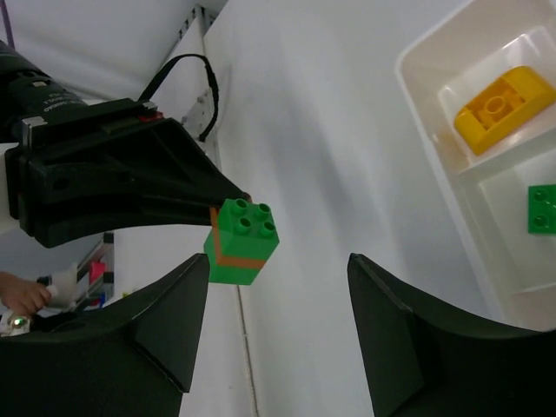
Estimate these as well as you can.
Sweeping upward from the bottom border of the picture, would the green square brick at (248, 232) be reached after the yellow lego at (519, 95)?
no
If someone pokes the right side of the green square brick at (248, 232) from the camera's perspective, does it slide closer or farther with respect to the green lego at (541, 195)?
farther
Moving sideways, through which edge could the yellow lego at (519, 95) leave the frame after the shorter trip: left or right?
right
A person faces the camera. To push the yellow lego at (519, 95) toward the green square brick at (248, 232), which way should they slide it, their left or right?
right
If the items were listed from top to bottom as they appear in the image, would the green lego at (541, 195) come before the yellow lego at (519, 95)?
no
